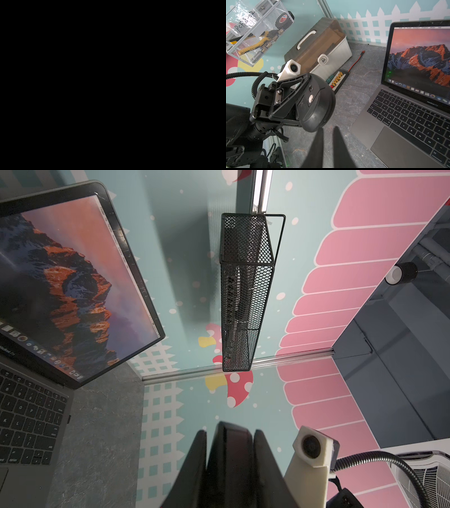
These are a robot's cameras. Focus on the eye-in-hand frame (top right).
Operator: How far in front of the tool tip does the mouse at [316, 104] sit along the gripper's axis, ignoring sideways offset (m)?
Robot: I'd say 0.022 m.
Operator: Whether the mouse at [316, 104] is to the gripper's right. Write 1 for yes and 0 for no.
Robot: 0
